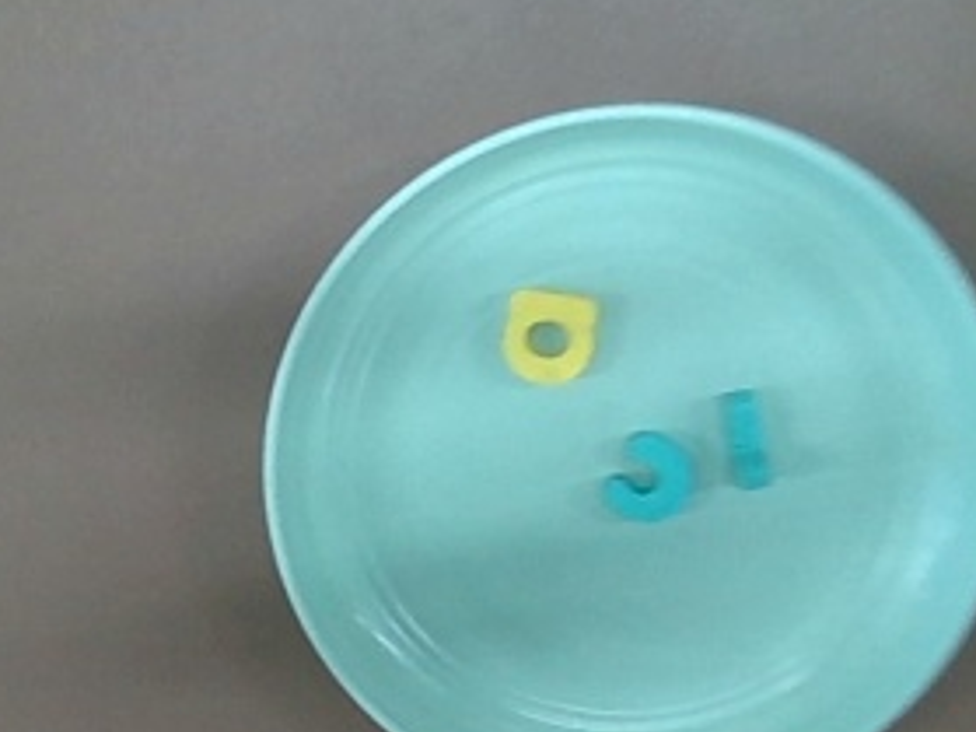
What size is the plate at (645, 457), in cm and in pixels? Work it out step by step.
Physical span: about 19.7 cm
Opposite edges: (379, 723), (901, 200)
Apparent span = sqrt((901 - 379)^2 + (723 - 200)^2) = 739 px
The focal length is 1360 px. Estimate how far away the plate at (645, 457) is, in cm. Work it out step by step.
Depth = focal length * physical span / apparent span = 1360 * 19.7 / 739 = 36.3 cm
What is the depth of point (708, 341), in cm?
36.9
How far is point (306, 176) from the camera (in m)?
0.370
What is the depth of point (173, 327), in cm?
38.5
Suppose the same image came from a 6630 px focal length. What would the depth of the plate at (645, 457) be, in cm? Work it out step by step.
Depth = focal length * physical span / apparent span = 6630 * 19.7 / 739 = 176.7 cm
